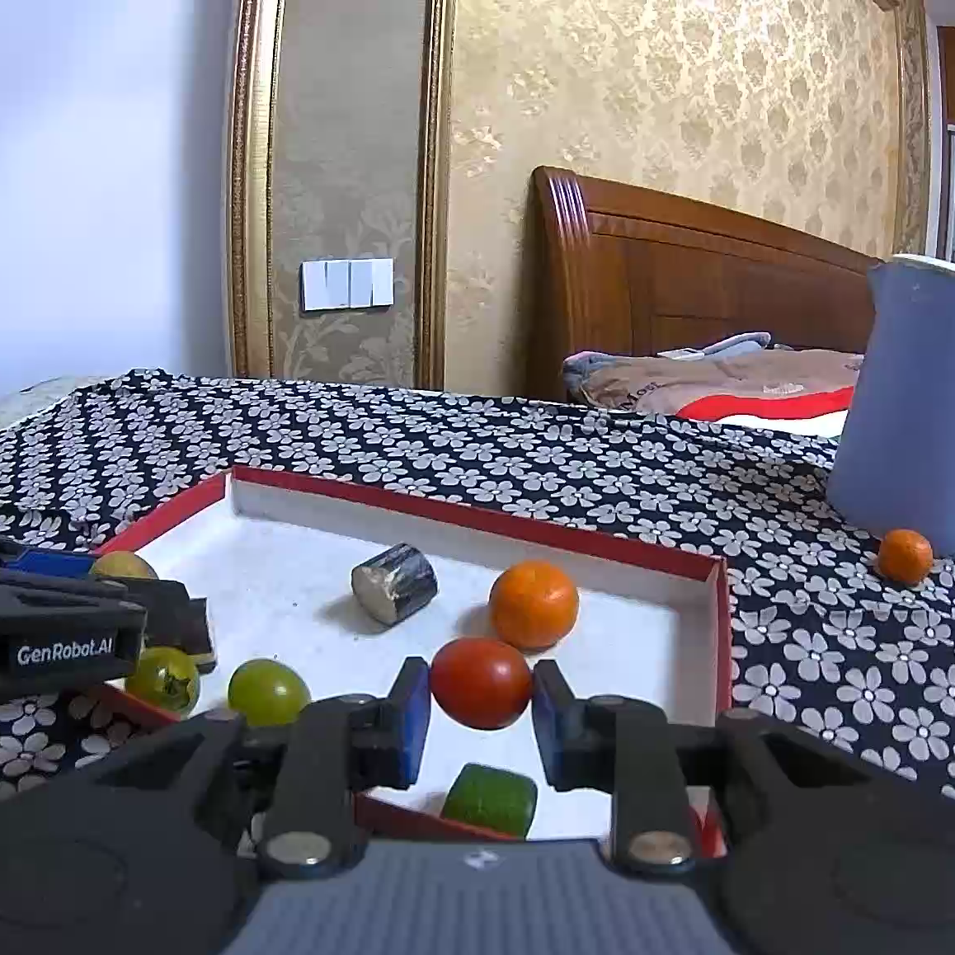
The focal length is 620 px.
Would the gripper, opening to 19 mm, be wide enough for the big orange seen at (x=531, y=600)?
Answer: no
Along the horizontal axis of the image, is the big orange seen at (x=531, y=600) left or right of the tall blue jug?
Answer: left
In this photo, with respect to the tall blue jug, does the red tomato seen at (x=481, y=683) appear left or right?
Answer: left
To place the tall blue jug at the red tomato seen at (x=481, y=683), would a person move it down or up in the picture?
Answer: down
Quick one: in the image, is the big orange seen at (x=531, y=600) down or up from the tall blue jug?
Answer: down
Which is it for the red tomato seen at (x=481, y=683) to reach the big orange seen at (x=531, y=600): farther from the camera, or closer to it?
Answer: farther
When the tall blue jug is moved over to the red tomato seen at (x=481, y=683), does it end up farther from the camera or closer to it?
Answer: closer
